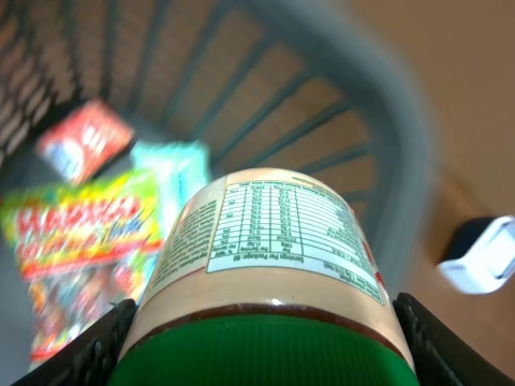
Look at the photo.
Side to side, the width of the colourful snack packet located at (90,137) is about 3.1 inches.
